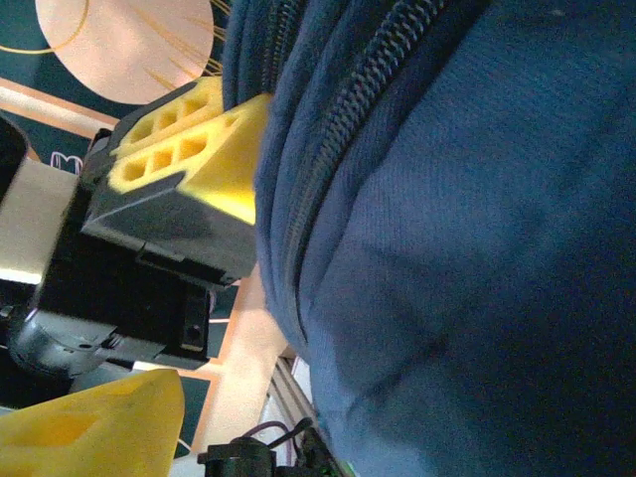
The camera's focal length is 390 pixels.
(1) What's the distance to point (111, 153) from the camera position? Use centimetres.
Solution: The camera is 14.5 cm from point (111, 153).
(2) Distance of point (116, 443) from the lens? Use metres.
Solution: I'd estimate 0.066 m.
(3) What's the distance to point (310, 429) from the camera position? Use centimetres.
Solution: About 52.8 cm.
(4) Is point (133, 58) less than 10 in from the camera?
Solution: No
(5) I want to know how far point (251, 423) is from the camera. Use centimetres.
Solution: It's 74.0 cm away.
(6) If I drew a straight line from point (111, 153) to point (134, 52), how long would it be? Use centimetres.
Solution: About 57.8 cm.
